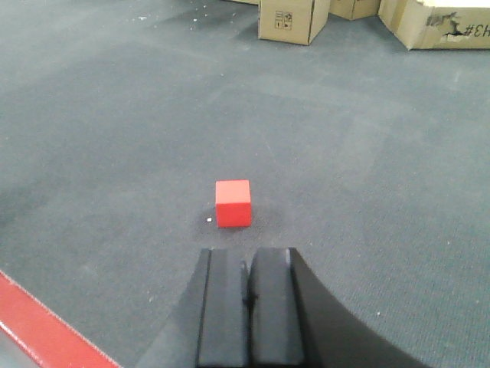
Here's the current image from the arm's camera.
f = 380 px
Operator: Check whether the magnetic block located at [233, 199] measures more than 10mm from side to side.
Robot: yep
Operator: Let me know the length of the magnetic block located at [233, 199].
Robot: 47mm
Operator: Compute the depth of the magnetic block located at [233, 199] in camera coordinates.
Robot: 374mm
